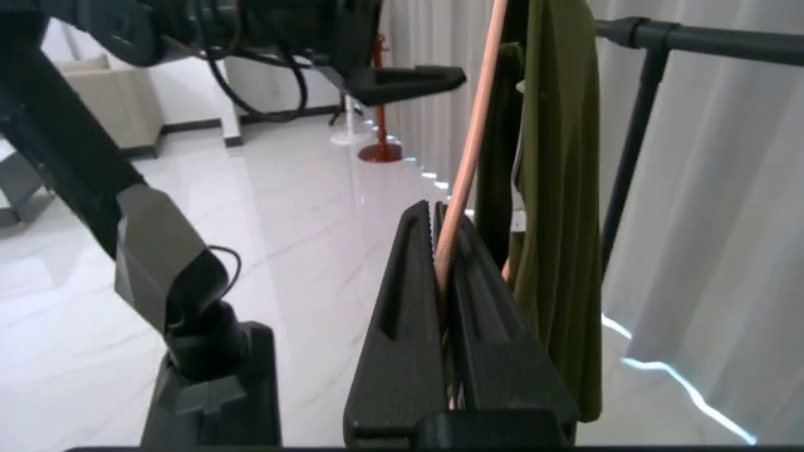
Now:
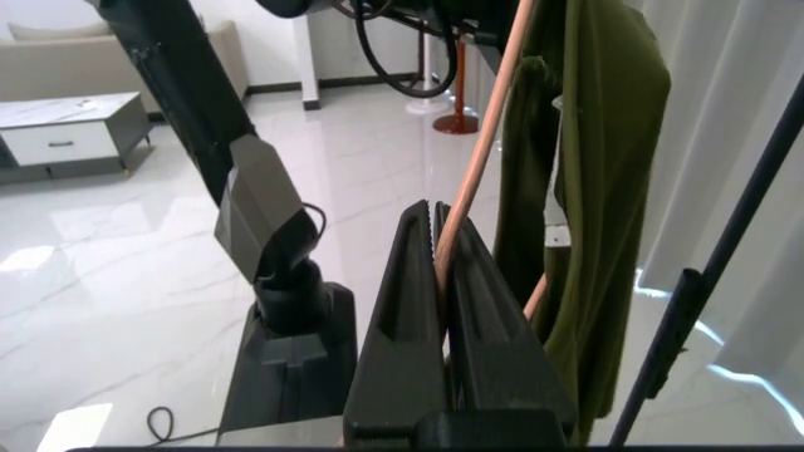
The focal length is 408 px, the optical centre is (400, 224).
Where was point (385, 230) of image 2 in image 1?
[315, 262]
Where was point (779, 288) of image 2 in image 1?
[667, 281]
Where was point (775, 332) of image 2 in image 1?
[669, 321]
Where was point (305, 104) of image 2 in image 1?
[227, 141]
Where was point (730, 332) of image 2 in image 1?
[635, 325]
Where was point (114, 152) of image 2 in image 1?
[5, 203]
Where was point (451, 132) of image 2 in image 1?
[377, 161]
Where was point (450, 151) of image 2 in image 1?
[378, 179]
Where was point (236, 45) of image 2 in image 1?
[148, 84]
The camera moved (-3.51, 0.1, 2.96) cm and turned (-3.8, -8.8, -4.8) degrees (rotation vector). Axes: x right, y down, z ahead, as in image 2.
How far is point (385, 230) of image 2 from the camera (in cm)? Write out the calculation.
Match in image 1: (315, 262)
Lens distortion: small
Corrected for the turn = (315, 262) rotated by (3.8, 8.8, 4.8) degrees = (377, 230)
Shift in x = 377 - 385 = -8 px, too small to triangulate
Depth by eye ≈ 200.6 cm
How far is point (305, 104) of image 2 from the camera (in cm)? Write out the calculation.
Match in image 1: (227, 141)
Lens distortion: small
Corrected for the turn = (227, 141) rotated by (3.8, 8.8, 4.8) degrees = (303, 106)
Shift in x = 303 - 305 = -2 px, too small to triangulate
Depth by eye ≈ 372.3 cm
